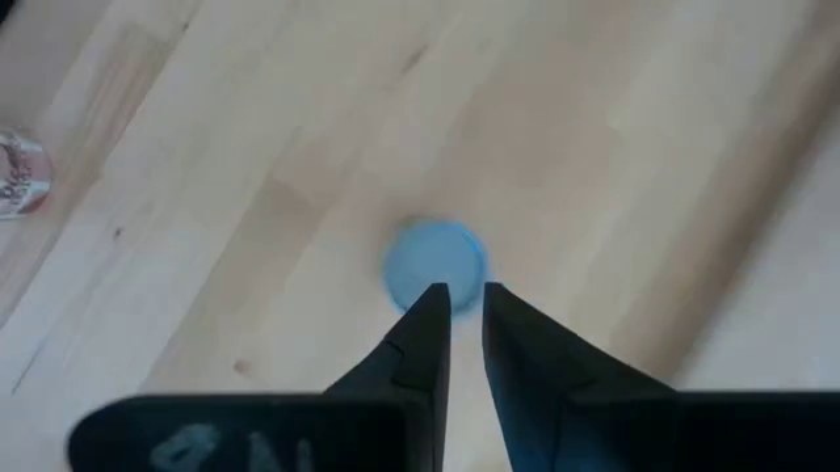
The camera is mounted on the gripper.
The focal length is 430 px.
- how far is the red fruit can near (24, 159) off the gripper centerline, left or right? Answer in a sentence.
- Measured sideways from the fingers, the position of the red fruit can near (24, 159) is 24.9 cm to the left.
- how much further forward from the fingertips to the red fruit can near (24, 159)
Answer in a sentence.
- The approach-axis offset between the TCP and the red fruit can near (24, 159) is 15.7 cm.
